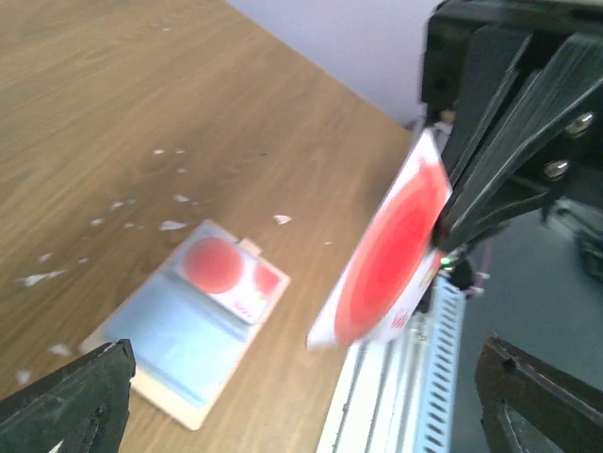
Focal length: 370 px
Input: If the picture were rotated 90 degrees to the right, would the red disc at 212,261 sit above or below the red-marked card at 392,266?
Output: above
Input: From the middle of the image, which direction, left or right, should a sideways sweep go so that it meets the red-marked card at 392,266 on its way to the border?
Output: right
